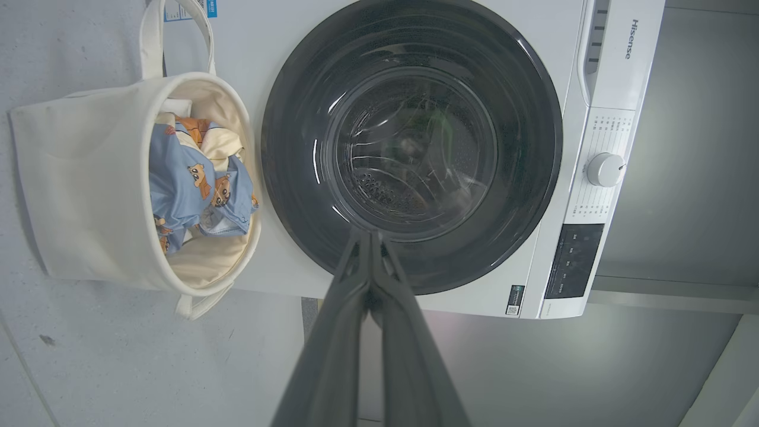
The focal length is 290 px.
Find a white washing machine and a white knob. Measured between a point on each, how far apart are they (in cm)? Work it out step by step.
White washing machine: at (454, 104), depth: about 48.1 cm
White knob: at (607, 165), depth: about 45.1 cm
Difference across the image: about 25.8 cm
Depth difference = 48.1 - 45.1 = 3.0 cm
Straight-line distance = sqrt(difference across the image^2 + depth difference^2) = sqrt(25.8^2 + 3.0^2) = 26.0 cm
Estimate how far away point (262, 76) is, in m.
0.490
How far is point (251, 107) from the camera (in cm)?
50.7
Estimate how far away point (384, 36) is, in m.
0.438
